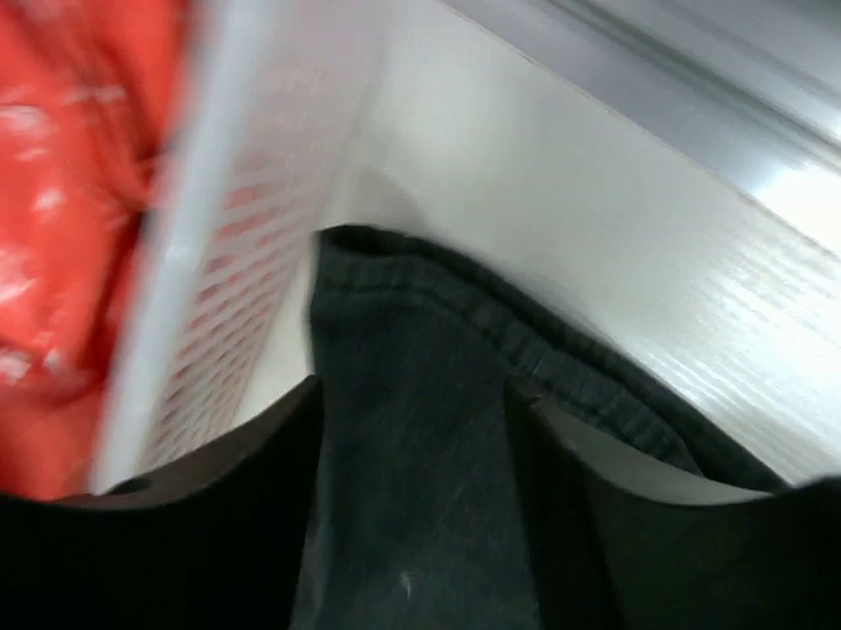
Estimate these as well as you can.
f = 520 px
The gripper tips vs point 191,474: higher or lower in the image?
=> higher
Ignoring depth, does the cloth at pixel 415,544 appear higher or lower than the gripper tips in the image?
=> lower
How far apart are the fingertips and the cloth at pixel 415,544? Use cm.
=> 9.8
